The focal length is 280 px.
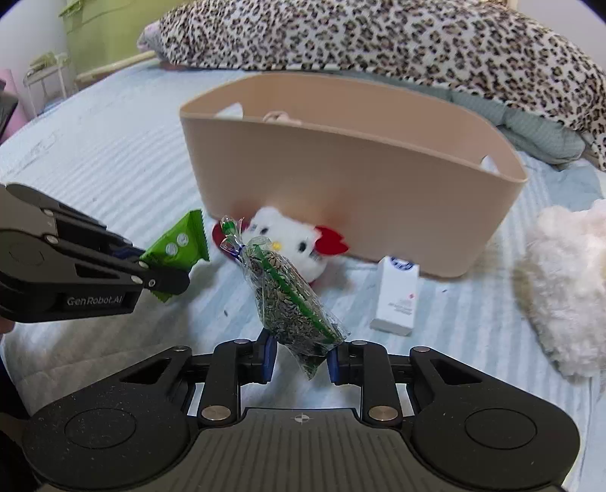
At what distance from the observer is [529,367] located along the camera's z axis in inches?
6.91

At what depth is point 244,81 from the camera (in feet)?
0.939

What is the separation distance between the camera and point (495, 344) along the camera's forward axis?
0.631 feet

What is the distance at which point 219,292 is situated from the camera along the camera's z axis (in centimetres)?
21.8

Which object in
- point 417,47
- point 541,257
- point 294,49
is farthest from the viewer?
point 294,49

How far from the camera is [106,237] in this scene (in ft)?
0.497

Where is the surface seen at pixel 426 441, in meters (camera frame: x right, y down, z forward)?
(0.026, 0.036, 0.046)

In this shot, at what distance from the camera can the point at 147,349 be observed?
0.181m

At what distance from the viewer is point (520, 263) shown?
0.248 metres

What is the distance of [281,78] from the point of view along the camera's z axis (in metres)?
0.312

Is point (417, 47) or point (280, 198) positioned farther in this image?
point (417, 47)

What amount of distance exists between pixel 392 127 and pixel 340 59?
1.270 ft

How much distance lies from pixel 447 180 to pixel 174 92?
2.238 feet

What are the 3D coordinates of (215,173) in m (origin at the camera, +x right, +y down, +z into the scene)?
(-0.071, -0.077, 0.220)

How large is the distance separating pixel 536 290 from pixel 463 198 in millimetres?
114

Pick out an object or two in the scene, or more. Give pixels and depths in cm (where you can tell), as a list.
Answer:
- grey-green quilt (538, 133)
- green snack packet (175, 245): 18.4 cm
- red bow (330, 242): 19.6 cm
- leopard-print blanket (378, 38): 46.2 cm
- fluffy cream plush (563, 288)
- beige plastic basket (341, 196): 19.7 cm

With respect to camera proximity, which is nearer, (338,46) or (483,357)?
(483,357)

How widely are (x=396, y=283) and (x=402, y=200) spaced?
0.218 ft
